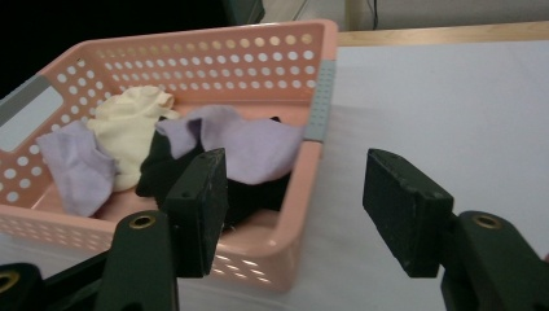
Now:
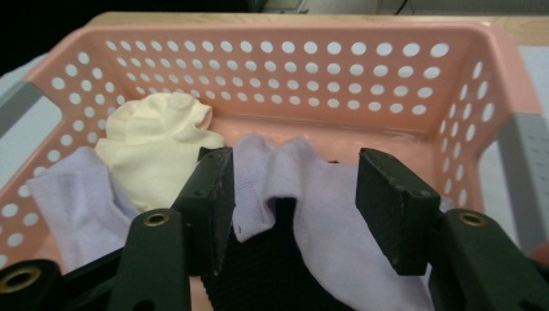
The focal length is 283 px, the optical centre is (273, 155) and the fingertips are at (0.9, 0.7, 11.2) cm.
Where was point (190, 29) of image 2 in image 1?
[154, 37]
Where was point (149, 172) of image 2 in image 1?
[124, 138]
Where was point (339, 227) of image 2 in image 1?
[240, 148]
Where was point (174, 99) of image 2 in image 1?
[145, 89]
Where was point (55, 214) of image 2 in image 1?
[54, 158]
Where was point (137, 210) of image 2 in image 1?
[114, 160]
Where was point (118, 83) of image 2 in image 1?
[105, 82]
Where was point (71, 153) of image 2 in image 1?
[68, 124]
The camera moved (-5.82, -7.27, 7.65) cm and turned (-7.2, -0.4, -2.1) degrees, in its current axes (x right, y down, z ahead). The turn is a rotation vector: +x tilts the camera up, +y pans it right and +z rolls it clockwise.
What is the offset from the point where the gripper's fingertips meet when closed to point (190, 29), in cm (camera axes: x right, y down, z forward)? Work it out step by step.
In image 1: (154, 37)
Lens distortion: small
Corrected for the turn = (154, 37) rotated by (7.2, 0.4, 2.1) degrees = (154, -12)
Shift in y = -12 − 29 = -41 px
Pixels from centre = -12 − 155 = -167 px
Depth = (focal length × move down − pixels from centre × move ahead) ÷ shift = (283 × (-7.27) − (-167) × 7.65) ÷ (-41) = (-2057.41 − (-1277.55)) ÷ (-41) = -779.86 ÷ (-41) = 19.0 cm
Right of the camera = (x − centre x) × depth ÷ focal length = (190 − 273) × 19.0 ÷ 283 = -5.6 cm
Down from the camera = (y − centre y) × depth ÷ focal length = (29 − 155) × 19.0 ÷ 283 = -8.5 cm
Offset = (right, down, depth) − fingertips = (-5.6, -8.5, 19.0) − (0.9, 0.7, 11.2) = (-6.5, -9.2, 7.8) cm
Between the fingers? no
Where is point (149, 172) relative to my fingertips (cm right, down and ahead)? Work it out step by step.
In image 1: (124, 138)
Lens distortion: small
Corrected for the turn = (124, 138) rotated by (7.2, 0.4, 2.1) degrees = (125, 96)
Shift in y = 96 − 172 = -76 px
Pixels from centre = 96 − 155 = -59 px
Depth = (focal length × move down − pixels from centre × move ahead) ÷ shift = (283 × (-7.27) − (-59) × 7.65) ÷ (-76) = (-2057.41 − (-451.35)) ÷ (-76) = -1606.06 ÷ (-76) = 21.1 cm
Right of the camera = (x − centre x) × depth ÷ focal length = (149 − 273) × 21.1 ÷ 283 = -9.2 cm
Down from the camera = (y − centre y) × depth ÷ focal length = (172 − 155) × 21.1 ÷ 283 = 1.3 cm
Offset = (right, down, depth) − fingertips = (-9.2, 1.3, 21.1) − (0.9, 0.7, 11.2) = (-10.1, 0.6, 9.9) cm
Between the fingers? no
